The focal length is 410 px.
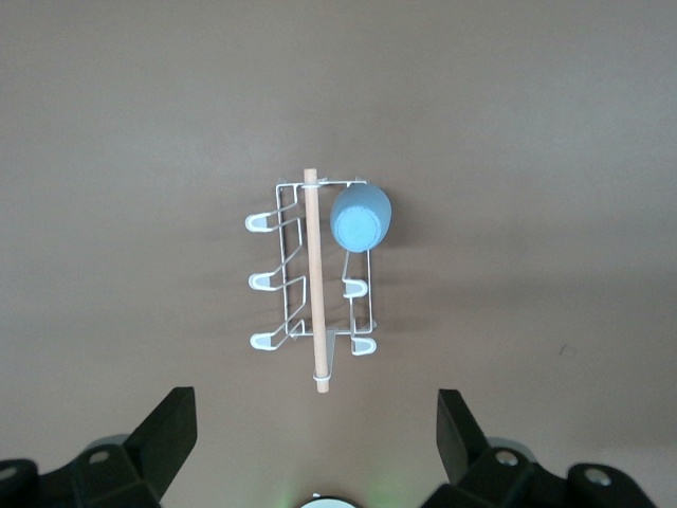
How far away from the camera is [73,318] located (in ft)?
2.124

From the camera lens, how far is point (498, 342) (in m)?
0.634

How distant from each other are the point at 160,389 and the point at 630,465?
77.9 cm

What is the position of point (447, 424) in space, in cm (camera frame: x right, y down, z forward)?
(3.6, 5.6, 13.7)

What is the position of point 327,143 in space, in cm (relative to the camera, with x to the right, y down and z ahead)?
(-2.1, -16.5, 58.9)

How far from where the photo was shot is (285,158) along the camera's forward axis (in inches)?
23.41

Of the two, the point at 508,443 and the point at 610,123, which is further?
the point at 508,443

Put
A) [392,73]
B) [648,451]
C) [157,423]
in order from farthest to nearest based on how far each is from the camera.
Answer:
[648,451], [392,73], [157,423]

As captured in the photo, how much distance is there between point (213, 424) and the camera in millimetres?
674

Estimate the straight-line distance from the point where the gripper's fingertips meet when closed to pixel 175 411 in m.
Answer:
0.056

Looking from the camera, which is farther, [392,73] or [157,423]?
[392,73]

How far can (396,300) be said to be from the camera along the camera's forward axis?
0.627 metres

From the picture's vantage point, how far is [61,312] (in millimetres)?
646

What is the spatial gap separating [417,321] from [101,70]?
0.590 metres

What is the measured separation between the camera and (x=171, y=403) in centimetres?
13.6

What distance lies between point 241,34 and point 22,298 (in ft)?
1.741

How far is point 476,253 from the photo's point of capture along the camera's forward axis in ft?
2.004

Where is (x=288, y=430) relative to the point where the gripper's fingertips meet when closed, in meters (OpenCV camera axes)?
(-0.078, 0.220, 0.508)

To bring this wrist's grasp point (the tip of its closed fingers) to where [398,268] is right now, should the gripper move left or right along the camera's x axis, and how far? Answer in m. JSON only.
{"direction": "right", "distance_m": 0.095}

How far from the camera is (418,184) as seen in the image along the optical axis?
595 mm

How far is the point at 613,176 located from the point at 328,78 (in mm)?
431

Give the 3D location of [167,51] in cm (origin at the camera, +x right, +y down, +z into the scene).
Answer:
(-24.6, -29.2, 57.3)

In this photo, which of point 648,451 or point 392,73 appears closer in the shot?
point 392,73

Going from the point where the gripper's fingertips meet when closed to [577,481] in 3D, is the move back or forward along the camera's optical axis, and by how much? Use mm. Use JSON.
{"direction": "back", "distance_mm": 68}

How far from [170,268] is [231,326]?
0.422ft

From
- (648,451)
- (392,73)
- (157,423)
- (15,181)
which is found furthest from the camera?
(648,451)

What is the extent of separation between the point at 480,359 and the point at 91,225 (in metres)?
0.634
